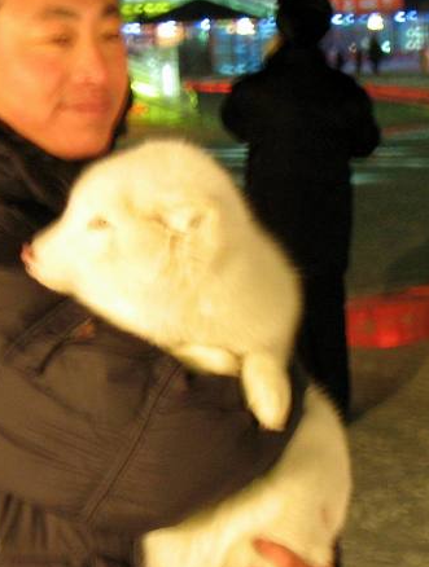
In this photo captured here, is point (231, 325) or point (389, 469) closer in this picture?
point (231, 325)

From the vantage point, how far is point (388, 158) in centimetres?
2291

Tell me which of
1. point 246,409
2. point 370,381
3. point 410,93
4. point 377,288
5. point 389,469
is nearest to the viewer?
point 246,409

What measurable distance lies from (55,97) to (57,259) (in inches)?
11.5

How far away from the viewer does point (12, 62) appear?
1.98m

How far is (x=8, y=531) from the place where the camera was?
1.75 metres

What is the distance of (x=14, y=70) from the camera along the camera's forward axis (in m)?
1.98

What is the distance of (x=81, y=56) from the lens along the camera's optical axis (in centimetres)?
199

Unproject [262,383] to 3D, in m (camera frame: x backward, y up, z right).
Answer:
(-1.81, -0.12, 0.06)

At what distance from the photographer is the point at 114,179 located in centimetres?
197

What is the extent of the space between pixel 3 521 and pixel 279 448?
34 cm

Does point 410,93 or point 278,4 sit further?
point 410,93

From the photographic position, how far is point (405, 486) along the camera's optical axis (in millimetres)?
6631

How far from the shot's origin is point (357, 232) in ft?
47.4

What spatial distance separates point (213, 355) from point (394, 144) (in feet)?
80.4

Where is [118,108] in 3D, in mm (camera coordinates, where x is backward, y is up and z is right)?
(-2090, 241, -132)

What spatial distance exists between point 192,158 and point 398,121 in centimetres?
3096

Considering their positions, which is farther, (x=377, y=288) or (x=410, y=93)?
(x=410, y=93)

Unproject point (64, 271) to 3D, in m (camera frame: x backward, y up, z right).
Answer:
(-1.79, 0.01, -0.18)

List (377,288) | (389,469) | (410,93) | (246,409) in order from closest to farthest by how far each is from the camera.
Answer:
(246,409), (389,469), (377,288), (410,93)

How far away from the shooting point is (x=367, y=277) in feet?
38.9

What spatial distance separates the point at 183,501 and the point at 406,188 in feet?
55.3

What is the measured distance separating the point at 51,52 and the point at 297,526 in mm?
690
